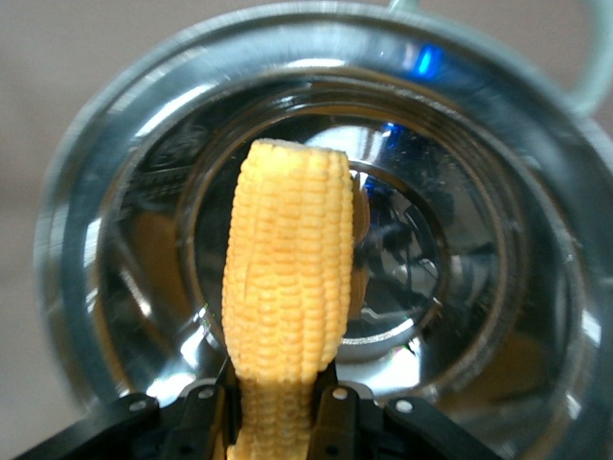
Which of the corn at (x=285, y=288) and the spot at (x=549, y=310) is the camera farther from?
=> The spot at (x=549, y=310).
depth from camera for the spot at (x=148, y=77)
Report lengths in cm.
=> 14.0cm.
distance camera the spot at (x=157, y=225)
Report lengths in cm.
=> 20.6cm.
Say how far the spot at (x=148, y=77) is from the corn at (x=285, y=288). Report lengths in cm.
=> 9.6cm.
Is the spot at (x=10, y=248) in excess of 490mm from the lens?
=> No.
